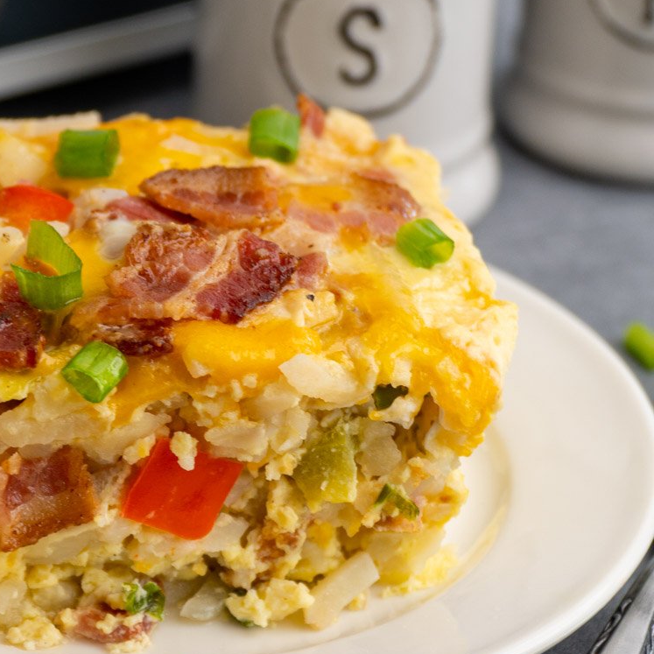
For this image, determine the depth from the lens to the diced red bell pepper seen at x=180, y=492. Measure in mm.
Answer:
409
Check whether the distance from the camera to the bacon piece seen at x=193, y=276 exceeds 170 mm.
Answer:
yes
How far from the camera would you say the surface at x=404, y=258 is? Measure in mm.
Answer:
421
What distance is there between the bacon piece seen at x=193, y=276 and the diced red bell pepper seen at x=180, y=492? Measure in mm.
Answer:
32
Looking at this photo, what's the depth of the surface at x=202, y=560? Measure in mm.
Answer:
418
